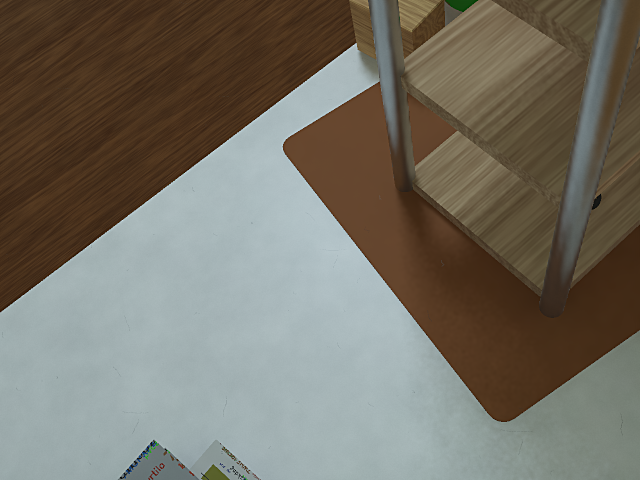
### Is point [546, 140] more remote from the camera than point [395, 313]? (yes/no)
no

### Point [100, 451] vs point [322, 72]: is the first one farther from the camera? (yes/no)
no

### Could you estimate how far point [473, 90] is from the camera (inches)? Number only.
22.9

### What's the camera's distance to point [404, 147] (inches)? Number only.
26.7

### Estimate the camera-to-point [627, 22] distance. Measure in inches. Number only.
14.0

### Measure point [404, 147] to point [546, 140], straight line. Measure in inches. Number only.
6.1

